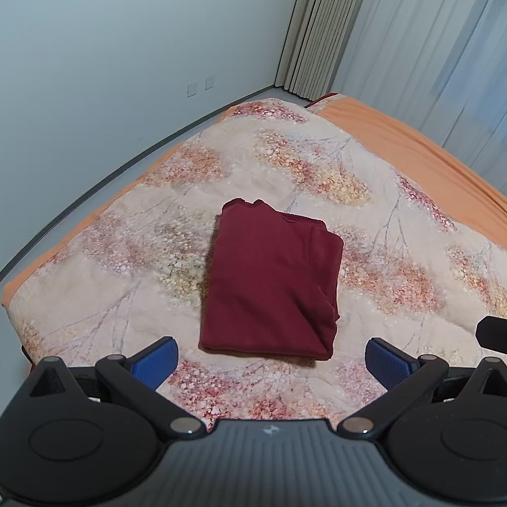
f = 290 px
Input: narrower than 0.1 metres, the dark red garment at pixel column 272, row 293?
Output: no
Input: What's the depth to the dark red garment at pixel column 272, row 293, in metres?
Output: The z-distance from the camera to the dark red garment at pixel column 272, row 293 is 0.428 metres.
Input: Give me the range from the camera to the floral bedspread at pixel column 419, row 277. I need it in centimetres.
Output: The floral bedspread at pixel column 419, row 277 is at a depth of 59.0 centimetres.
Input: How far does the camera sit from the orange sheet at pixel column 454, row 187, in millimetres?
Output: The range from the camera to the orange sheet at pixel column 454, row 187 is 1040 millimetres.
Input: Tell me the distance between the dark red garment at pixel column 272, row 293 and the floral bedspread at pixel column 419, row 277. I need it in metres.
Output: A string stretched from the dark red garment at pixel column 272, row 293 to the floral bedspread at pixel column 419, row 277 would measure 0.360 metres.
